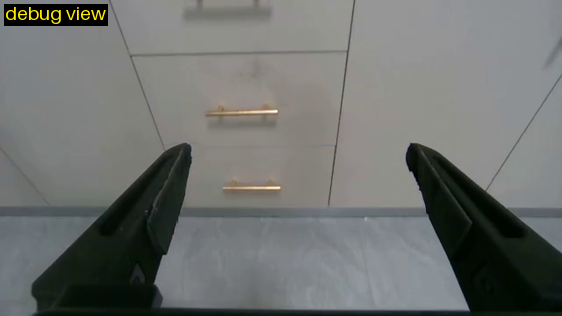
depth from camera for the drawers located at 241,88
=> 61.3cm.
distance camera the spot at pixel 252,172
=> 78.6cm.
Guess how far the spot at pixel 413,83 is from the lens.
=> 60.9cm.
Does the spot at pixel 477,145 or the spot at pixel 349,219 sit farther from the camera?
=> The spot at pixel 349,219.
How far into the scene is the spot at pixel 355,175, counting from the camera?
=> 79.8cm.
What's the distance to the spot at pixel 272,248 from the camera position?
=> 84.9cm.
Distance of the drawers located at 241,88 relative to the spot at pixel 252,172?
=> 25.7cm.
